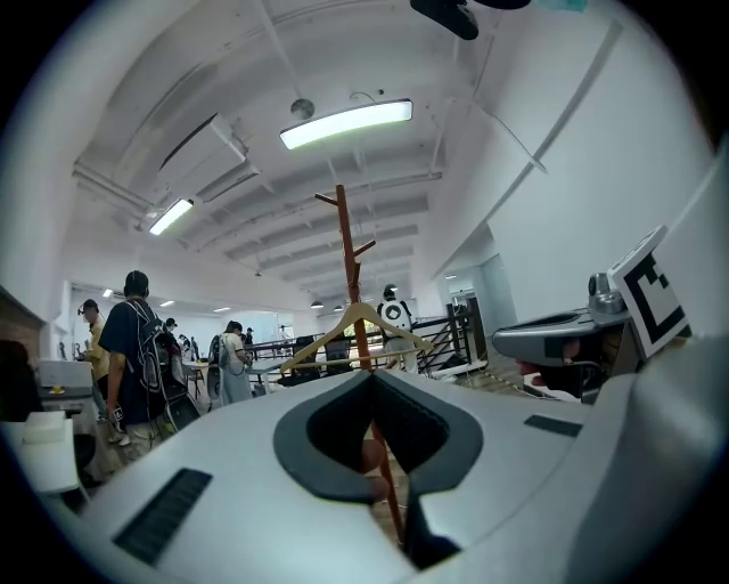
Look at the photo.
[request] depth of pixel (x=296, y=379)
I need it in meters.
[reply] 2.54
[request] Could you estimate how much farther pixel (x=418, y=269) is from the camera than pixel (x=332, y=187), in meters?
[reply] 2.38
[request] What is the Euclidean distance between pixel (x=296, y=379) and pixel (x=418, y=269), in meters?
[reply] 4.17
